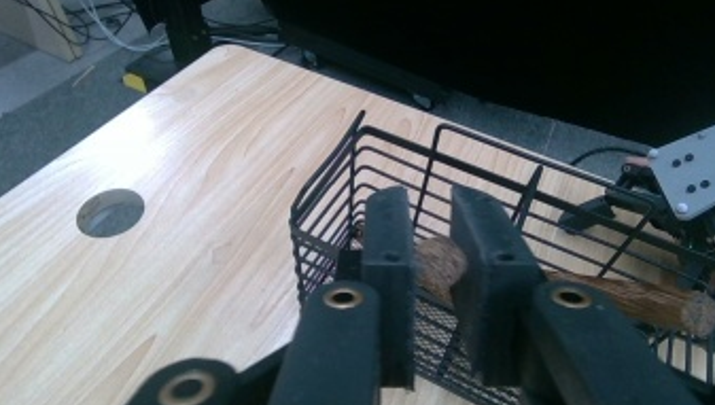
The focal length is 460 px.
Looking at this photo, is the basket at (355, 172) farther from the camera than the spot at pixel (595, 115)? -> No
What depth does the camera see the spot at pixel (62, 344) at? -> The spot at pixel (62, 344) lies at roughly 30.6cm from the camera.
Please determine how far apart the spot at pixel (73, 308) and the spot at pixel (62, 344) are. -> distance from the spot at pixel (73, 308) to the spot at pixel (62, 344) is roughly 2.5cm
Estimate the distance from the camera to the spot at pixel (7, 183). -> The distance from the camera to the spot at pixel (7, 183) comes out to 114.5cm.
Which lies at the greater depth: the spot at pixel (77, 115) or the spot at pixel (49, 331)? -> Of the spot at pixel (77, 115) and the spot at pixel (49, 331), the more remote from the camera is the spot at pixel (77, 115).
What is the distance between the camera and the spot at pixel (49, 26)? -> In this image, the depth of the spot at pixel (49, 26) is roughly 139.1cm.
